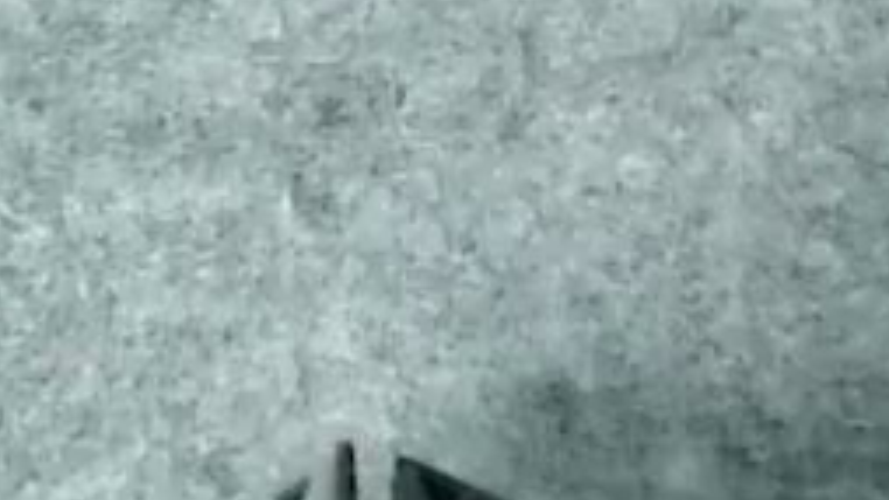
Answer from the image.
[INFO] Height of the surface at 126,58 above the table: 0.000 meters
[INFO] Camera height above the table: 0.154 meters
